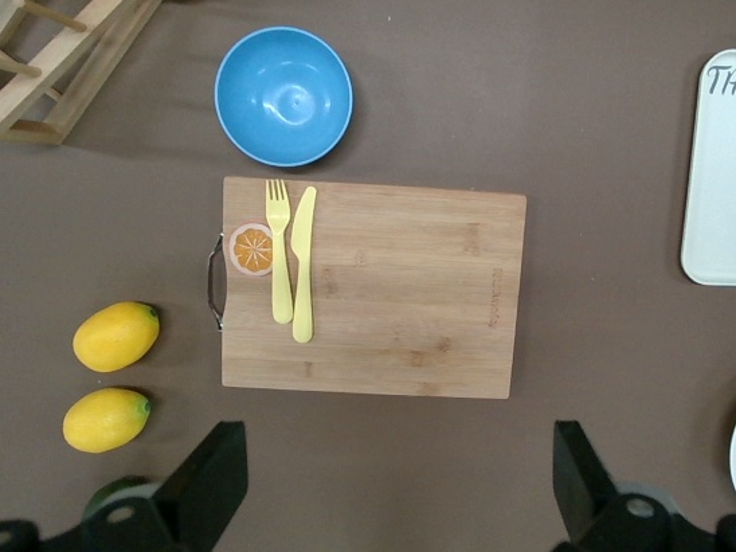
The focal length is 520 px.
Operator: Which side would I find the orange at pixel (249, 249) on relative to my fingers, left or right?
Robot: Left
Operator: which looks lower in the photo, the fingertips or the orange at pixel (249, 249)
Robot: The fingertips
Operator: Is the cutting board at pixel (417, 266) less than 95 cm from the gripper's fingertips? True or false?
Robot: True
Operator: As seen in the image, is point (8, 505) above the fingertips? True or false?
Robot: False
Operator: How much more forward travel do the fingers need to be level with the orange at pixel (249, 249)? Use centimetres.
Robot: 40.6 cm
